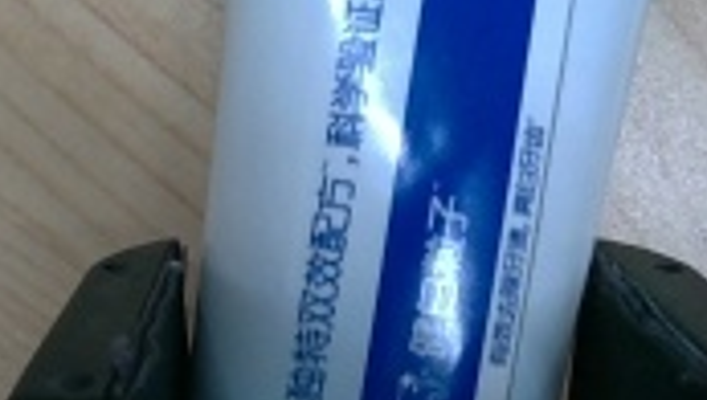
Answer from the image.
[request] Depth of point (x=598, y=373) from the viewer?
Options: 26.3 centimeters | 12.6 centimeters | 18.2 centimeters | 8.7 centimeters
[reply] 8.7 centimeters
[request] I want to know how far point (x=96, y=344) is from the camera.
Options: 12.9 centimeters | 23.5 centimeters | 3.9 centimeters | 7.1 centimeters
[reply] 7.1 centimeters
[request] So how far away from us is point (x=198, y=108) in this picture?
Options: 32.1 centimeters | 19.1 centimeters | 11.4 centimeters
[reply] 11.4 centimeters
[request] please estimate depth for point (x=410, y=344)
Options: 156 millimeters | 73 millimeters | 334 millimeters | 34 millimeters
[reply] 73 millimeters
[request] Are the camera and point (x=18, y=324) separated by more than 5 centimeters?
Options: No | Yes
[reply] Yes
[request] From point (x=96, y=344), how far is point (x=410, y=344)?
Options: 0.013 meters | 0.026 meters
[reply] 0.026 meters
